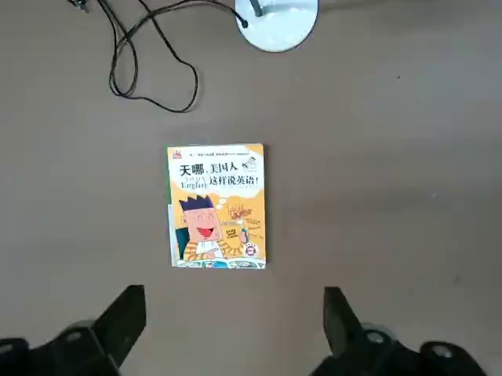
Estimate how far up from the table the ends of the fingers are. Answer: Approx. 43.5 cm.
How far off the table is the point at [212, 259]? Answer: Approx. 2.6 cm.
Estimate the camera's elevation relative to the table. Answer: Approx. 57.9 cm.
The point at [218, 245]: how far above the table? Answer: Approx. 2.6 cm.
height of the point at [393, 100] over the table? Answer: Approx. 0.0 cm.
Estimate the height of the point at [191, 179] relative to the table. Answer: Approx. 2.8 cm.
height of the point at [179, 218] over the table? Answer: Approx. 2.6 cm.
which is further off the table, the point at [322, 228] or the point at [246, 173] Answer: The point at [246, 173].
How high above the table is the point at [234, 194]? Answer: Approx. 2.8 cm.
